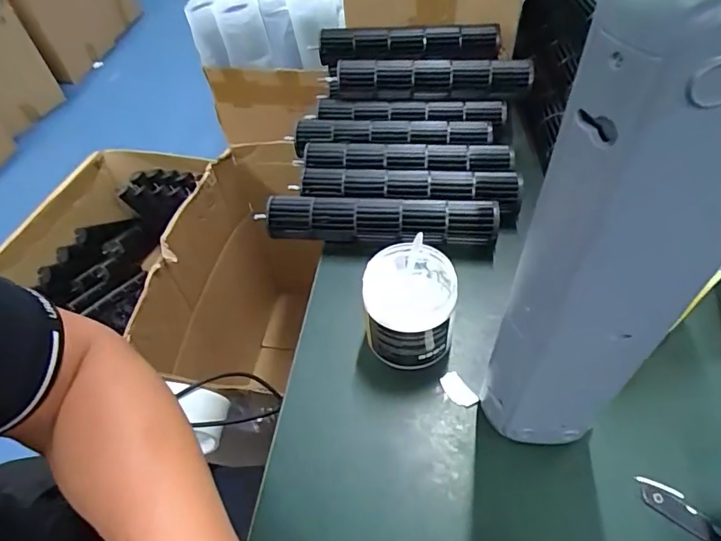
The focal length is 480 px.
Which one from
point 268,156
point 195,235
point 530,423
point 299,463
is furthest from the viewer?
point 268,156

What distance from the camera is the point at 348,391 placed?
1.329ft

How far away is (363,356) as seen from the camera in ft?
1.376

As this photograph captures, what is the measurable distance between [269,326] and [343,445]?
960 mm

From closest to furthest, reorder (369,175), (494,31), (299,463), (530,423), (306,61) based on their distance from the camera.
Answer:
(530,423) < (299,463) < (369,175) < (494,31) < (306,61)

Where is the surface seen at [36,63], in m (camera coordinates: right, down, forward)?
(-1.486, -0.948, 2.203)

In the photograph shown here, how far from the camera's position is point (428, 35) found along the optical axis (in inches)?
24.18

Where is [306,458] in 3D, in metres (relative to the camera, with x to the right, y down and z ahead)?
(-0.042, 0.146, 0.371)

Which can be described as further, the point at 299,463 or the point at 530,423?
the point at 299,463

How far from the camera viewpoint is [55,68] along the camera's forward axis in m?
2.301

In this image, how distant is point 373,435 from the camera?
37.8 centimetres

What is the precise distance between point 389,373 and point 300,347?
3.26 inches

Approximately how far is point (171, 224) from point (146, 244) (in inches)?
27.30

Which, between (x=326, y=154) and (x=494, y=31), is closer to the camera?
(x=326, y=154)

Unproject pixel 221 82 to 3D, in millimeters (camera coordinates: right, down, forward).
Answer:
(-354, -481, 1227)

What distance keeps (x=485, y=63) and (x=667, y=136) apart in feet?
1.489

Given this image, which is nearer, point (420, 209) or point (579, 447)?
point (579, 447)

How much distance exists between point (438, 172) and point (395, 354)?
21.7cm

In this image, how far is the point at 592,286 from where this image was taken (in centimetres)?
21.9

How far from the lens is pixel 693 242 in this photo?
0.608ft

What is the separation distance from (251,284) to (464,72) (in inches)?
34.02

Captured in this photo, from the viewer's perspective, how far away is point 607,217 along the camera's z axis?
18.7 cm

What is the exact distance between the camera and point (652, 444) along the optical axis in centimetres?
35.2
